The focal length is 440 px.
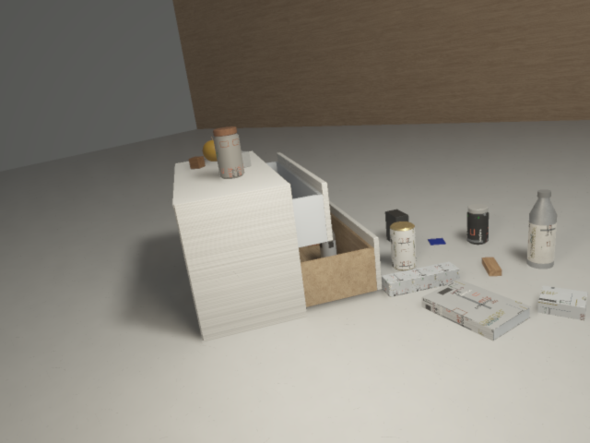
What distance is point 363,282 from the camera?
1.083 meters

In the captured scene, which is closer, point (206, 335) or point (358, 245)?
point (206, 335)

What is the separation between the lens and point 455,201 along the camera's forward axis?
1.714 meters

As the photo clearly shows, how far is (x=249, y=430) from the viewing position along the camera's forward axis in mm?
731

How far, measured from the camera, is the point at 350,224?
3.940ft

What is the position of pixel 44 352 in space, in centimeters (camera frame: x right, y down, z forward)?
(-58.7, 30.6, 104.1)

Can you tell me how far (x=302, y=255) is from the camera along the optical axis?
1358 millimetres

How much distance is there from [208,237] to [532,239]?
0.801 m

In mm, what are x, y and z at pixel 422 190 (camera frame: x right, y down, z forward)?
(549, -133, 1910)

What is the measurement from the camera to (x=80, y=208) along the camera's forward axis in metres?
2.385

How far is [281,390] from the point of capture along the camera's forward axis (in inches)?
31.99

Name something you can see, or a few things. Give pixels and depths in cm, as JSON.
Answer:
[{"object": "jar", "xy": [228, 152], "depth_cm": 104.3}, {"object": "box", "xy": [562, 303], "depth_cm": 91.5}, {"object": "can", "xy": [403, 245], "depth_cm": 118.3}, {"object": "block", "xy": [491, 267], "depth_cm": 113.2}]

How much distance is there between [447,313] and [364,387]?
0.281 meters

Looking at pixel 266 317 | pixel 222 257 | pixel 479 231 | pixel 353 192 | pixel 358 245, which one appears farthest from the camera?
pixel 353 192

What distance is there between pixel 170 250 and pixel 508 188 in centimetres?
134.2

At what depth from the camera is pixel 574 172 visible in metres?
1.892

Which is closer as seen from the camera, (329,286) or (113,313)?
(329,286)

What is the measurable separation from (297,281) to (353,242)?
0.240m
